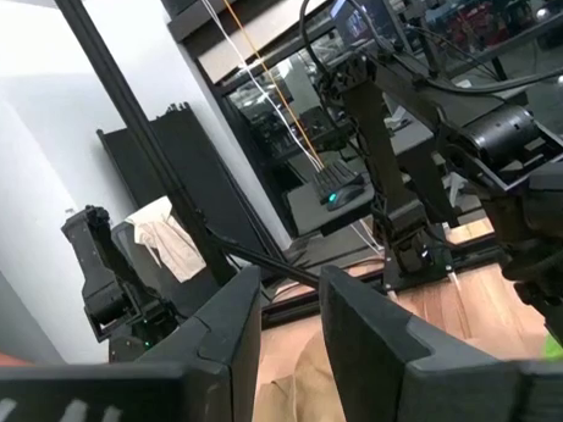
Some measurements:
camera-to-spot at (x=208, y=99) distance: 11.8 feet.
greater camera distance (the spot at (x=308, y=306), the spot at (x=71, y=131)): The spot at (x=71, y=131).
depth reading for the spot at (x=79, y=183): 10.1 feet.
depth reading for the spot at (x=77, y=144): 10.3 feet.
